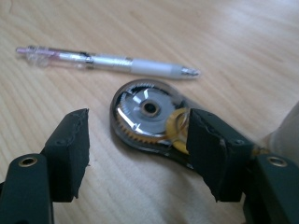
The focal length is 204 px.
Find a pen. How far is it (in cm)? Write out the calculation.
Pixel: (106, 60)
Edges: (18, 53), (199, 75)
Size in the image = sqrt((199 - 18)^2 + (75 - 53)^2) = 182 px
True size: about 14.6 cm
Distance from the camera = focal length * true size / size in the image = 204 * 14.6 / 182 = 16.4 cm
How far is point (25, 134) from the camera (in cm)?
12.8
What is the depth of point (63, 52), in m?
0.159
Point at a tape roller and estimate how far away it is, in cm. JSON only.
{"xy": [149, 122], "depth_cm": 12.3}
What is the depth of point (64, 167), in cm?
6.9
